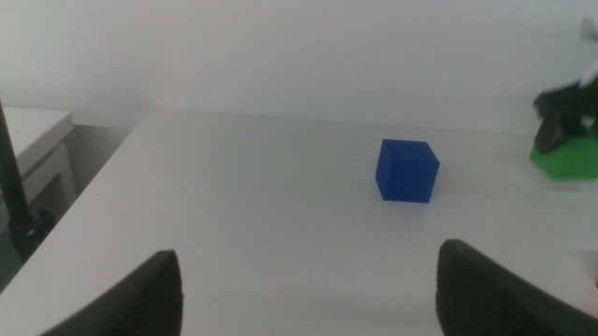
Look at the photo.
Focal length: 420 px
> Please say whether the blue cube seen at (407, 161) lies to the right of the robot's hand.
yes
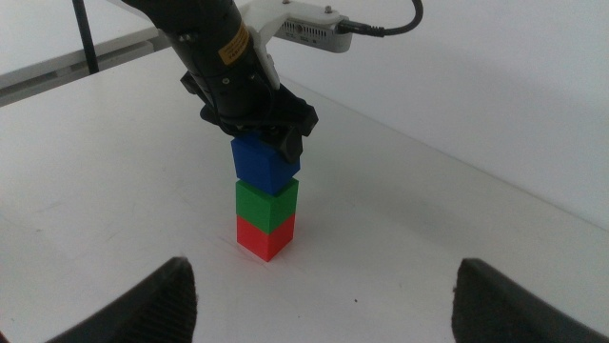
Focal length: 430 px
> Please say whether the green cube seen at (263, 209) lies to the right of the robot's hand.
no
